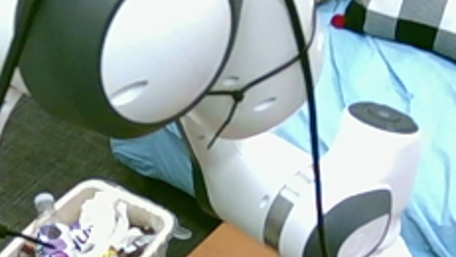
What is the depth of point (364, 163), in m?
0.697
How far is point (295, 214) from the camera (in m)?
0.684
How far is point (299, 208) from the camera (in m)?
0.683
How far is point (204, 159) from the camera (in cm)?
71.3
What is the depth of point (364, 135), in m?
0.704
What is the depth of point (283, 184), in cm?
69.8
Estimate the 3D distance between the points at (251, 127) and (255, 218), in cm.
19.8
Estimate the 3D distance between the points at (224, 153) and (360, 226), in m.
0.139
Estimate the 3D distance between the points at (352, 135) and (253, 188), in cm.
10.1
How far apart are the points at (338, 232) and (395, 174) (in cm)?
9.3
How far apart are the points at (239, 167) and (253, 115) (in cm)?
21.3
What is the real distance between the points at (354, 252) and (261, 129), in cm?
21.9
